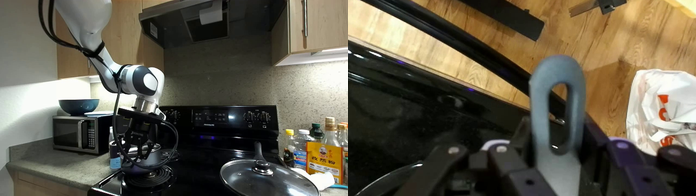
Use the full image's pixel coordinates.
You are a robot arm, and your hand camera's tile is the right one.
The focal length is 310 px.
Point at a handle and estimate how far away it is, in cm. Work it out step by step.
Pixel: (559, 177)
Opposite edges: (531, 129), (583, 127)
Span in the image = sqrt((583 - 531)^2 + (129 - 127)^2) = 52 px
Physical span: about 2.7 cm
Depth = focal length * physical span / span in the image = 310 * 2.7 / 52 = 16.1 cm
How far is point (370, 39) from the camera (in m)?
1.094
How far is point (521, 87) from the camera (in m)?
0.367
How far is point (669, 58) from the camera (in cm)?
144.7
